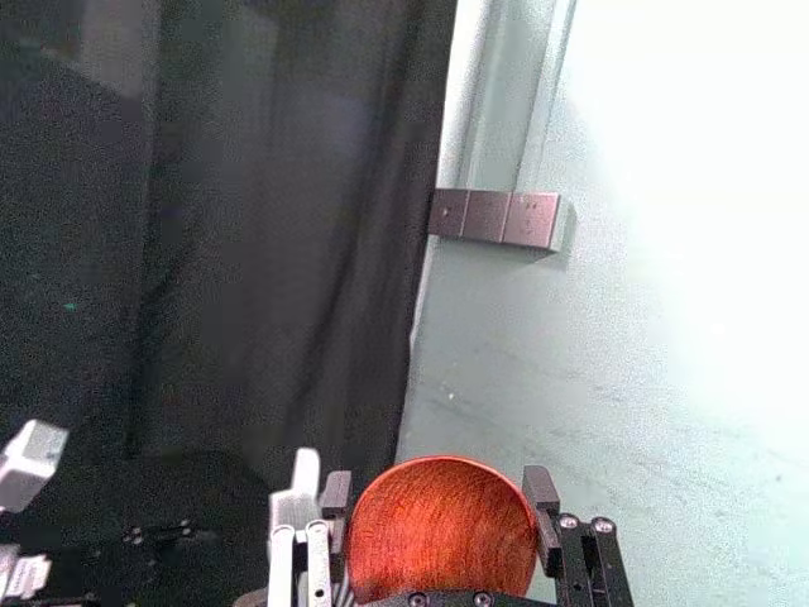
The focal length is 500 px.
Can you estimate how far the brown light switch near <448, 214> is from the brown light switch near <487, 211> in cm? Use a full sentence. The vector from the brown light switch near <487, 211> to the brown light switch near <448, 214> has a length of 8.9 centimeters.
